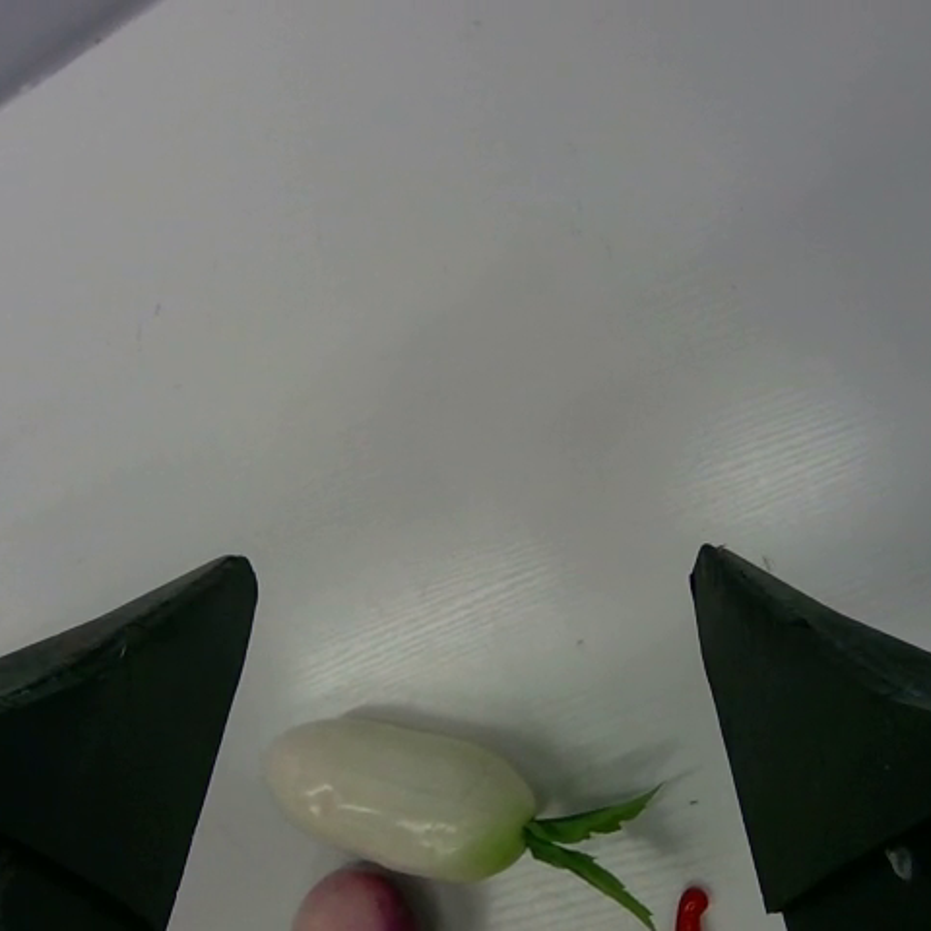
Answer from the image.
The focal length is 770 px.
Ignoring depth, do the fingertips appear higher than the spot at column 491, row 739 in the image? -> Yes.
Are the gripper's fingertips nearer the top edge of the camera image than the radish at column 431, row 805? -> Yes.
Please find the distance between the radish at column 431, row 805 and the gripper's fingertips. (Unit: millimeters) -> 204 millimeters.
